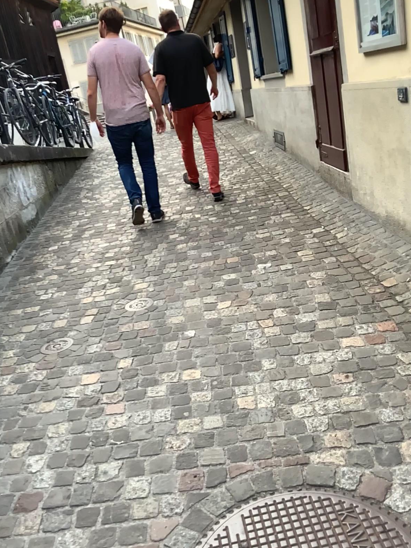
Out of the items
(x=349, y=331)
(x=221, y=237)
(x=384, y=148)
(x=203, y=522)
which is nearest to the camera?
(x=203, y=522)

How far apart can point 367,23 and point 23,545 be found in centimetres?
336

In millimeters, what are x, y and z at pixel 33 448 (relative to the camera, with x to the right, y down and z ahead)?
(-728, 741, 2345)

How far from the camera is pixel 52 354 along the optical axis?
3.11 meters

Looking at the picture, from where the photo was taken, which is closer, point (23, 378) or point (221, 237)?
point (23, 378)

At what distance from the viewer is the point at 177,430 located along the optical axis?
231cm

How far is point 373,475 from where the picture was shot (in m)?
1.90

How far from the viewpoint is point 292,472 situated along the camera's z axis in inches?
78.0

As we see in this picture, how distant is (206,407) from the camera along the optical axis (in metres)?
2.43

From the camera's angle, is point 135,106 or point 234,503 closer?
point 234,503

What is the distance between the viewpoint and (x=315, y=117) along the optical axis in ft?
16.4

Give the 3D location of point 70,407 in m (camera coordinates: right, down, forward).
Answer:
(-0.63, 0.62, 2.59)

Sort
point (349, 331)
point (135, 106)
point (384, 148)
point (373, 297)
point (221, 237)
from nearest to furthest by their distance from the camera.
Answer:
point (349, 331), point (373, 297), point (384, 148), point (221, 237), point (135, 106)

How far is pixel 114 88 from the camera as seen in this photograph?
4.84 meters

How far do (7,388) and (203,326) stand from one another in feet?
3.56

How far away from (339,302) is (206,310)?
773mm

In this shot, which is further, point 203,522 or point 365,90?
point 365,90

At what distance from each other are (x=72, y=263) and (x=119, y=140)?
121 centimetres

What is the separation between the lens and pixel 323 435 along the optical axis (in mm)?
2129

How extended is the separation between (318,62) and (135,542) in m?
4.14

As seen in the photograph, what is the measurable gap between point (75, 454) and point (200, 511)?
650 mm

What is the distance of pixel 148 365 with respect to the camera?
112 inches

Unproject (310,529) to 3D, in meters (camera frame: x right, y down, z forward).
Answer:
(0.33, 0.80, 1.74)
